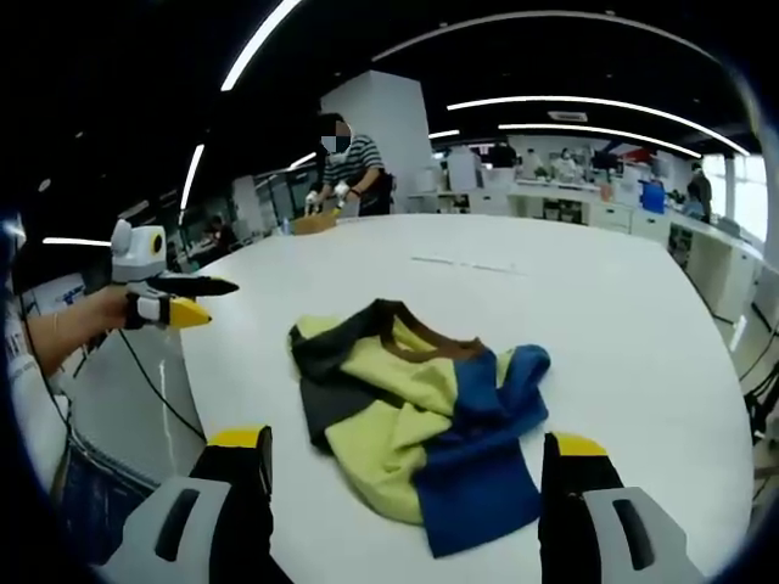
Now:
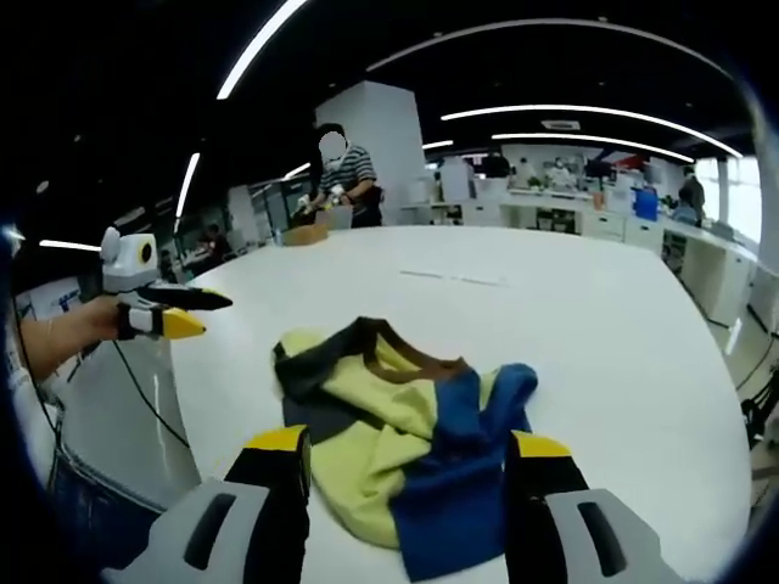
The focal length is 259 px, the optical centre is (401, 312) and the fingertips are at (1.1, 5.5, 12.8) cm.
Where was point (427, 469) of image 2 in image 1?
[448, 444]
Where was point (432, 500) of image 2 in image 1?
[454, 475]
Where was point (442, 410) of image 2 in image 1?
[462, 387]
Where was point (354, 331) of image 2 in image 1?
[372, 312]
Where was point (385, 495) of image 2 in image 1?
[407, 471]
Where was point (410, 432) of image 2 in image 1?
[430, 409]
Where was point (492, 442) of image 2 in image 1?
[510, 417]
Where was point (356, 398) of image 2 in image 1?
[374, 378]
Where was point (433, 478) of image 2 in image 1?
[454, 453]
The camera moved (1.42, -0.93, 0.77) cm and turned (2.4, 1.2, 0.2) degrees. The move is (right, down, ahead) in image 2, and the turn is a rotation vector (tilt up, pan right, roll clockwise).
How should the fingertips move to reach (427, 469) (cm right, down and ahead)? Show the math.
In image 1: (448, 444)
Lens distortion: too large to triangulate
Depth ≈ 17.9 cm
Right of the camera ≈ 2.1 cm
Down from the camera ≈ 12.5 cm
Offset = (right, down, depth) − fingertips = (2.1, 12.5, 17.9) − (1.1, 5.5, 12.8) = (1.0, 7.0, 5.1) cm
Between the fingers? no
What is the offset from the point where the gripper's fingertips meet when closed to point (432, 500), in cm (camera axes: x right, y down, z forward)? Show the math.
In image 1: (454, 475)
Lens distortion: too large to triangulate
Depth ≈ 15.2 cm
Right of the camera ≈ 2.3 cm
Down from the camera ≈ 13.8 cm
Offset = (right, down, depth) − fingertips = (2.3, 13.8, 15.2) − (1.1, 5.5, 12.8) = (1.2, 8.3, 2.4) cm
Between the fingers? no
